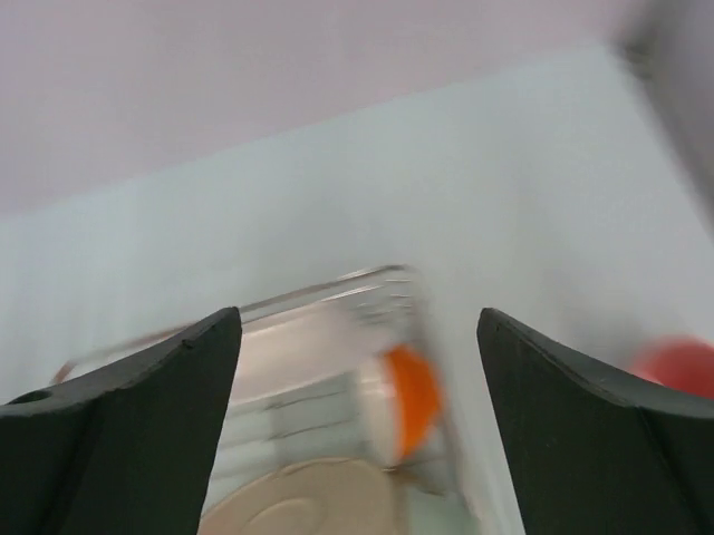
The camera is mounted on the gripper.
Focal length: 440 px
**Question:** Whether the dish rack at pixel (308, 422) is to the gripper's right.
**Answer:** no

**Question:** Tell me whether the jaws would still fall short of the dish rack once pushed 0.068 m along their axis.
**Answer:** yes

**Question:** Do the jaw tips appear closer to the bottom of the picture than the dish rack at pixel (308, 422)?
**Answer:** no

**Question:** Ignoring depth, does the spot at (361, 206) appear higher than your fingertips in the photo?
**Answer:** yes

